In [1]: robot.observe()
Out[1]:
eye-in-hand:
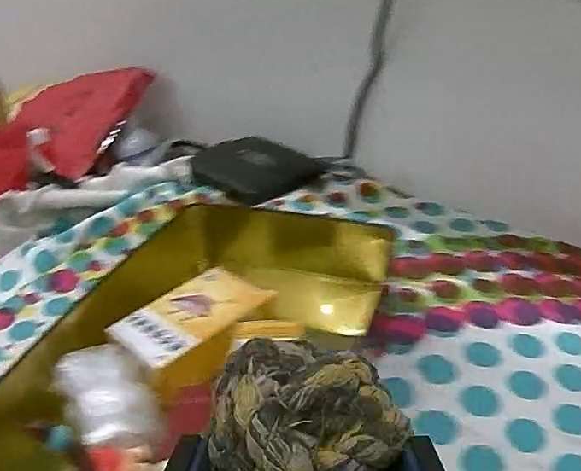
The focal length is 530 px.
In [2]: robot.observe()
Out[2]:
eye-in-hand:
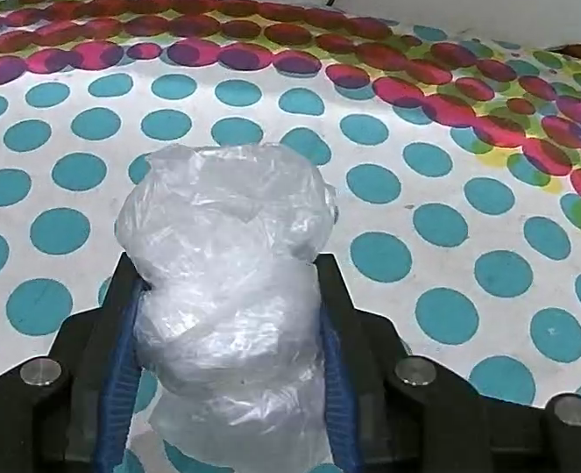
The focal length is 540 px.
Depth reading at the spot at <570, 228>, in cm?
about 22.3 cm
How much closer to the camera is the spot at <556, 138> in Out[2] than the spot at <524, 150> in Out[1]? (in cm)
15.7 cm
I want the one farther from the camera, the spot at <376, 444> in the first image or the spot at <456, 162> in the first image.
the spot at <456, 162> in the first image
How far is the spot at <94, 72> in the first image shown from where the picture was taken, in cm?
about 72.9 cm
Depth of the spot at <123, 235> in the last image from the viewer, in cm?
about 10.5 cm
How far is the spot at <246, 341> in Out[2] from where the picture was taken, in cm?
about 9.4 cm
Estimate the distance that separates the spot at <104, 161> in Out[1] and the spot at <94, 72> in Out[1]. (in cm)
about 20.5 cm
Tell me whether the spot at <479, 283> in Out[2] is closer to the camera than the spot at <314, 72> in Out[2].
yep
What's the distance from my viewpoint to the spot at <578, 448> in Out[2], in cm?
about 6.7 cm
